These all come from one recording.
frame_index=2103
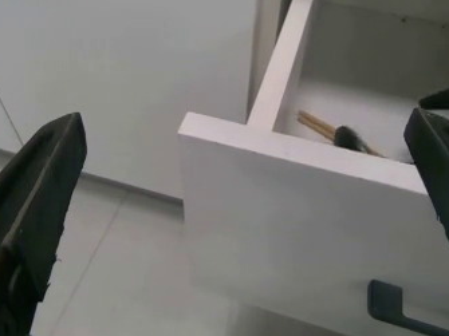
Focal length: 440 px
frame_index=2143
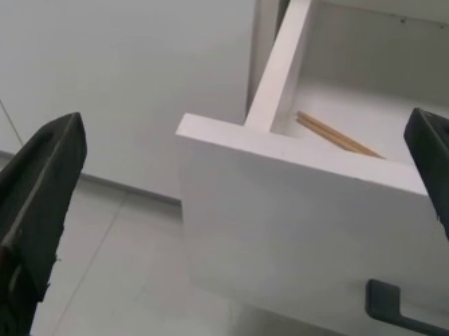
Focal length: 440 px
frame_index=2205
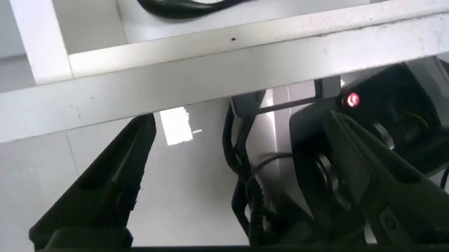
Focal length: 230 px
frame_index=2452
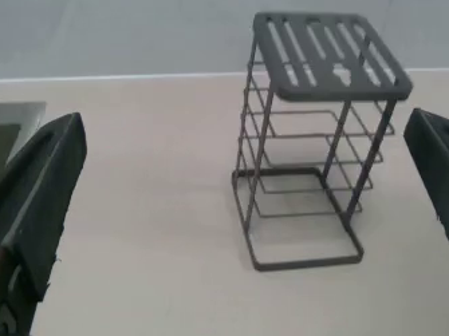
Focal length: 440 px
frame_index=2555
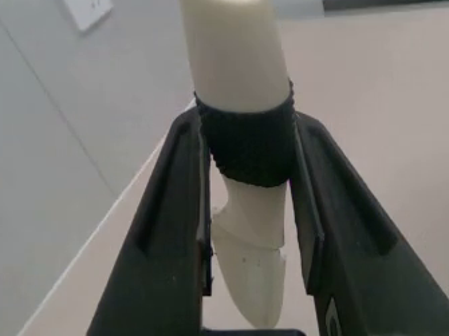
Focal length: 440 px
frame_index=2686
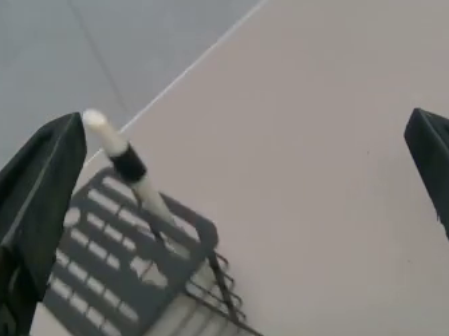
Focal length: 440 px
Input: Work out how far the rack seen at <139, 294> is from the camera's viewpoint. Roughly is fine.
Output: around 0.29 metres
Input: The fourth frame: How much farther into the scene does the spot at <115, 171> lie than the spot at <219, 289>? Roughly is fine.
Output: around 0.13 metres
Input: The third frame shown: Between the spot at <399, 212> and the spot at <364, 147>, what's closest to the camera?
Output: the spot at <399, 212>
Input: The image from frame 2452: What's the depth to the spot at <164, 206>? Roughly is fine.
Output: around 0.51 metres
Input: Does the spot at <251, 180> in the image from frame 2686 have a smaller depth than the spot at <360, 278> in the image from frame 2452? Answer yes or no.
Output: no
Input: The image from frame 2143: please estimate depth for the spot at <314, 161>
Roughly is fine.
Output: around 0.22 metres
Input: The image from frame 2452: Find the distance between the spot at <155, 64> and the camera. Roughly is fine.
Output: around 0.77 metres
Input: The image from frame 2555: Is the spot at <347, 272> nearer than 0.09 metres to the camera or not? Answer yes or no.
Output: yes
